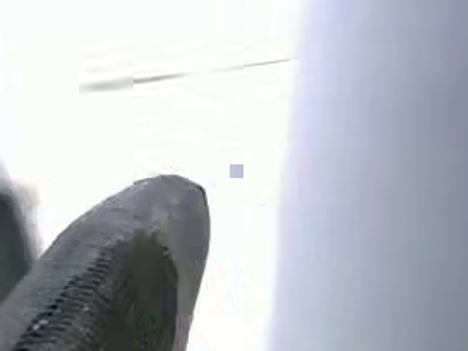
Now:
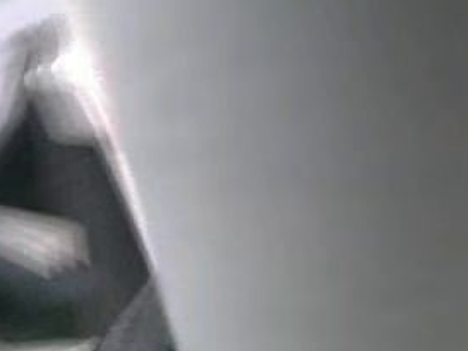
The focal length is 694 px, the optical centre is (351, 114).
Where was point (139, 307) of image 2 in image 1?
on the gripper
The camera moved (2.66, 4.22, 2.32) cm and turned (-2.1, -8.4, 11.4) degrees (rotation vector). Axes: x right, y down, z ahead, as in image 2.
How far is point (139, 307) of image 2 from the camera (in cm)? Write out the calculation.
Same point in image 1: it moves with the camera, so can't triangulate
Depth by eye ≈ 6.9 cm
